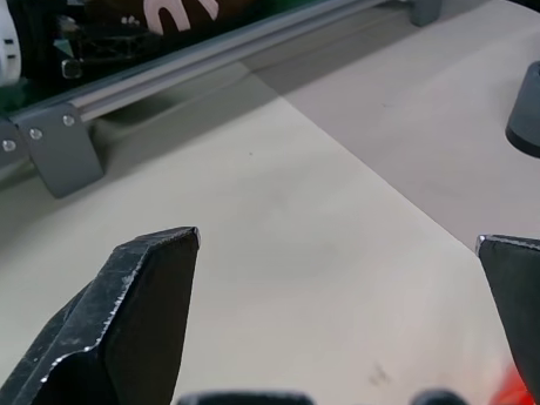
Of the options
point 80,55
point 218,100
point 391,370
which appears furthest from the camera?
point 218,100

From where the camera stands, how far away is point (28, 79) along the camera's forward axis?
344mm

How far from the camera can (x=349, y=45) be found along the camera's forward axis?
0.562 m

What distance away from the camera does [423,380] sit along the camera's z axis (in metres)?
0.240

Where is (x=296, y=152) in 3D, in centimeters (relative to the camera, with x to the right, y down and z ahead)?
(2.4, -4.4, 40.8)

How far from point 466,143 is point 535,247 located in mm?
353

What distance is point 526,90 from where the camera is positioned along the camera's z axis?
1.218 ft

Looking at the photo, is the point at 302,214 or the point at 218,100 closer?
the point at 302,214

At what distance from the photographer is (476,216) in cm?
33.3

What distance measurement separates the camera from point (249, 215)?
349mm

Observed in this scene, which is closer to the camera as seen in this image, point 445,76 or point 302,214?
point 302,214

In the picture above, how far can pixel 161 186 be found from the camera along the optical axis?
38.0 cm

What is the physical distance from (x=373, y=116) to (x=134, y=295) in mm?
406

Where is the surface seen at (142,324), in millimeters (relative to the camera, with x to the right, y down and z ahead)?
(-19, 18, 70)

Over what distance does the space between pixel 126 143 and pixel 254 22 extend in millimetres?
155

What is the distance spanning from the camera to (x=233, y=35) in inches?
15.66

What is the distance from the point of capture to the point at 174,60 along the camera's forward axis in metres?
0.370

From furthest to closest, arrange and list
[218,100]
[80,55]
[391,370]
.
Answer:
[218,100]
[80,55]
[391,370]

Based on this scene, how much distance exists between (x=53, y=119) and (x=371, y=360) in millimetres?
263

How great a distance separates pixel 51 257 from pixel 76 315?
0.291 m

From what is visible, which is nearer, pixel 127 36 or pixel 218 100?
pixel 127 36

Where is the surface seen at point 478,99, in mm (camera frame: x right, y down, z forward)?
(211, -105, 458)
